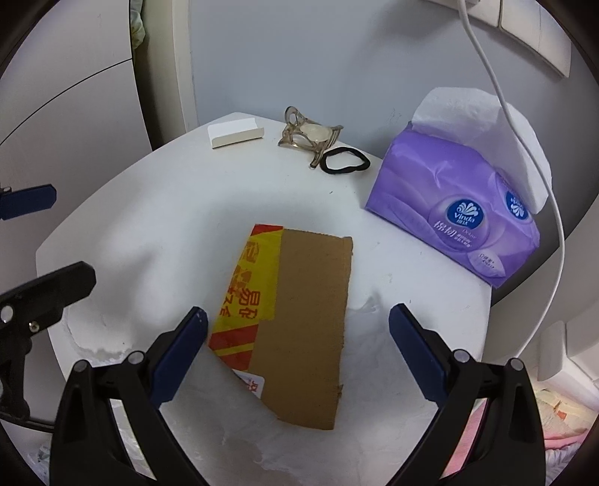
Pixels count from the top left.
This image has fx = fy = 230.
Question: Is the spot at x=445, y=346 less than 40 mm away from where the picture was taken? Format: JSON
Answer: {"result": false}

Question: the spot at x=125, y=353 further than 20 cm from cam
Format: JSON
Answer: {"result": false}

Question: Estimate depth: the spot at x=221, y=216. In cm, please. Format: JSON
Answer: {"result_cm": 16.0}

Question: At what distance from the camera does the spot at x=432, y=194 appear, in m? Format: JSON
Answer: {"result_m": 0.127}

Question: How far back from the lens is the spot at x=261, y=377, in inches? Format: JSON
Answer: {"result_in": 3.7}

